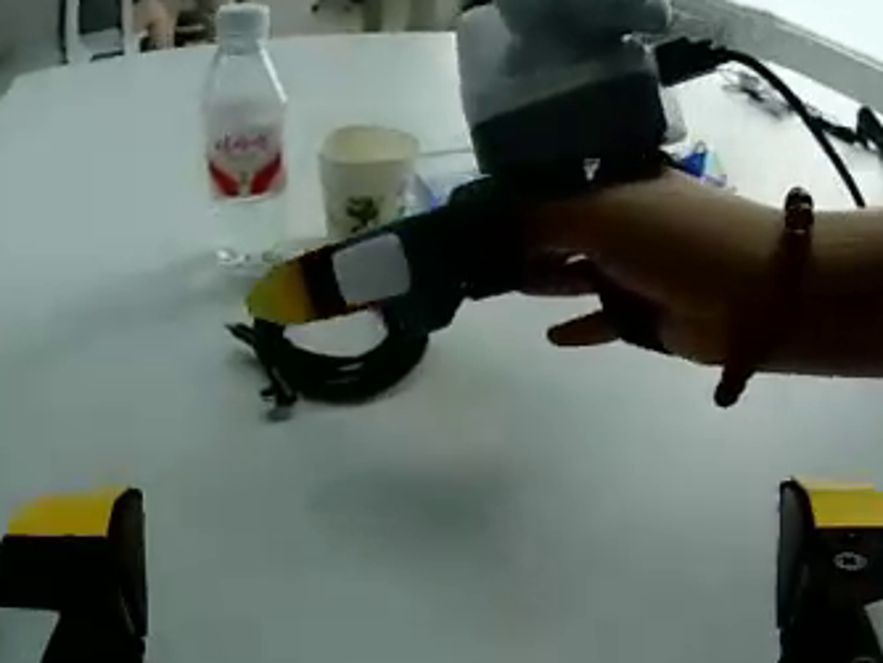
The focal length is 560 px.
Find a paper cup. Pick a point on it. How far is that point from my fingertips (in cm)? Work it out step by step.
Where the fingertips would meet: at (432, 472), depth ≈ 12.4 cm
Paper cup: at (355, 173), depth ≈ 34.6 cm
Forward = object depth - fingertip depth = 34.6 - 12.4 = 22.2 cm
Right of the fingertips ≈ -5.2 cm
Down from the fingertips ≈ -10.3 cm
Straight-line distance = √(forward² + right² + down²) = √(22.2² + (-5.2)² + (-10.3)²) = 25.0 cm
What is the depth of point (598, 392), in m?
0.31
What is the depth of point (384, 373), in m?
0.29
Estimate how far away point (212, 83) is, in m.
0.29
